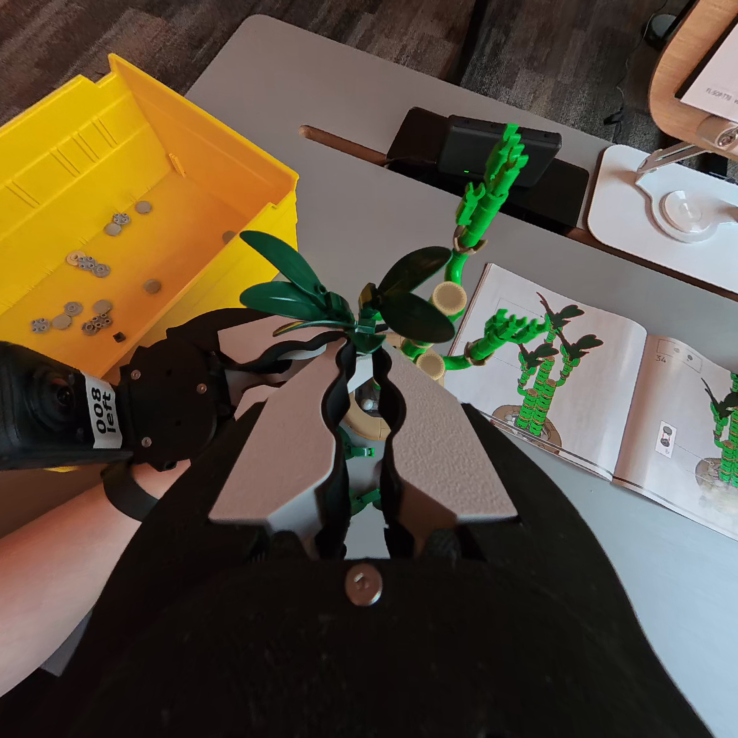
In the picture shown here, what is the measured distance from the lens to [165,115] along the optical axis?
29.5 cm

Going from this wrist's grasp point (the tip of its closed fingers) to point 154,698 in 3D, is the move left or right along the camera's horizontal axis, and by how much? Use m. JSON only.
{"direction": "left", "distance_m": 0.026}

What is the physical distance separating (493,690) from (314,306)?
0.118 meters

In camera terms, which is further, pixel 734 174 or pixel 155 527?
pixel 734 174

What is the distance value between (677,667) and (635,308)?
347mm

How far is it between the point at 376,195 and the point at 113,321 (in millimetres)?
323

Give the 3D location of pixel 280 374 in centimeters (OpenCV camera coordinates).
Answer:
(-6.2, 0.4, 21.9)

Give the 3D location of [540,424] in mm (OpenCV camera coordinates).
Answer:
(176, 57, 318)

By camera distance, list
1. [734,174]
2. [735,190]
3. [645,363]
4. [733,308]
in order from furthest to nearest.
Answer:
[734,174] → [735,190] → [733,308] → [645,363]

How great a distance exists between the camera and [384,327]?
181mm

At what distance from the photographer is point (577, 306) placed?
0.355 meters

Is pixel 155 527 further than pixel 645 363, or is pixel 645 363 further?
pixel 645 363

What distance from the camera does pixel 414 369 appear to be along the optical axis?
0.361ft

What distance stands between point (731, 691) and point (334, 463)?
1.502 ft

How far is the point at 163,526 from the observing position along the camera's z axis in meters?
0.063

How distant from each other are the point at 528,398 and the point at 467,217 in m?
0.259

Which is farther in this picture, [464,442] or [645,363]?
[645,363]

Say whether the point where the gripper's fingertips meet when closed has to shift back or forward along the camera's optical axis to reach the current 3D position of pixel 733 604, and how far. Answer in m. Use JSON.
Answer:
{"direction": "forward", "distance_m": 0.135}

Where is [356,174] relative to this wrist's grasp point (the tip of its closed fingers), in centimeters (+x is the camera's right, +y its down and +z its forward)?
(-1.3, -22.9, 23.3)

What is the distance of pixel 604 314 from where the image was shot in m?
0.349

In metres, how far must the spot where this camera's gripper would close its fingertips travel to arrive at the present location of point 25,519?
0.350

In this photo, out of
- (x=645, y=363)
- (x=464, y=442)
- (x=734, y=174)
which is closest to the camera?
(x=464, y=442)

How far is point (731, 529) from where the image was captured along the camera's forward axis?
0.305 m

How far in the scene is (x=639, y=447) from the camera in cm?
31.3

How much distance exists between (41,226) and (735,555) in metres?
0.740

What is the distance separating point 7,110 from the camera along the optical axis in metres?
1.218

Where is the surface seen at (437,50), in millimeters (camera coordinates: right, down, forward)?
(326, -1512, 1471)
